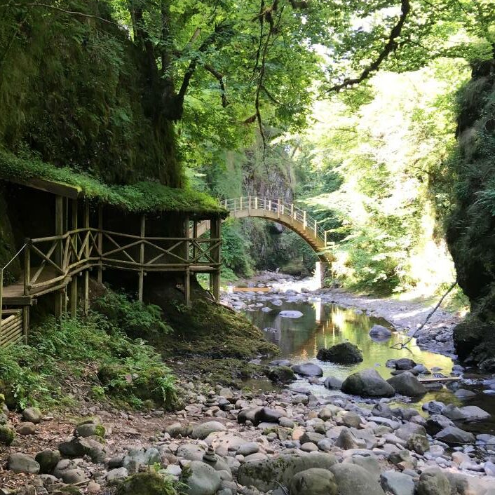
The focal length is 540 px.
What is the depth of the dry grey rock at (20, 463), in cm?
445.7
